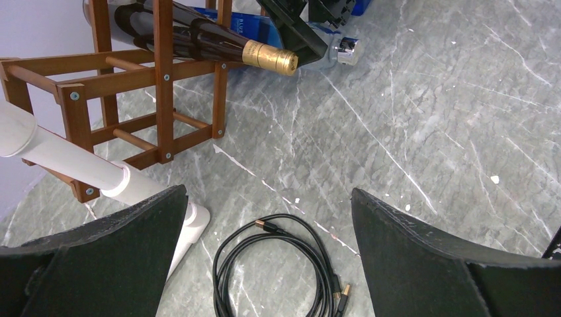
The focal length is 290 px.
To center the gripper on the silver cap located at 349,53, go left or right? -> Right.
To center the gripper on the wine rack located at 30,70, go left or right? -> Left.
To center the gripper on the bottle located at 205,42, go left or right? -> Left.
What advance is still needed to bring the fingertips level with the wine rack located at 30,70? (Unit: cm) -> 19.1cm.
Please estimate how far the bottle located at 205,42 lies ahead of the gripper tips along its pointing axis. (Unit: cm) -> 26.4cm.
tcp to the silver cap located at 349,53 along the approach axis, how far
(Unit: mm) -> 276mm.
